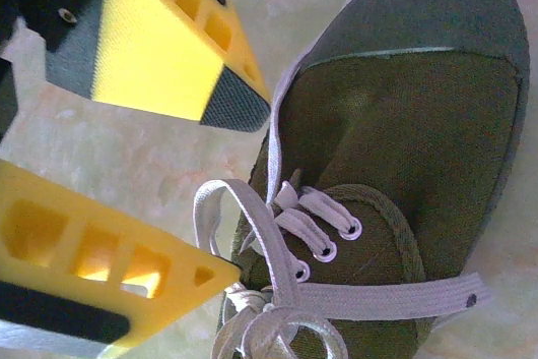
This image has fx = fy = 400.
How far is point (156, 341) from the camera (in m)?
0.258
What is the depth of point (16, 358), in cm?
35.7
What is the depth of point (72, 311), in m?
0.070
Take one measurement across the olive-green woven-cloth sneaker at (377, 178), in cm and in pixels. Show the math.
Real size ≈ 9.5 cm
Endpoints: (260, 153), (494, 204)
Size in the image = sqrt((494 - 260)^2 + (204 - 153)^2) = 239 px
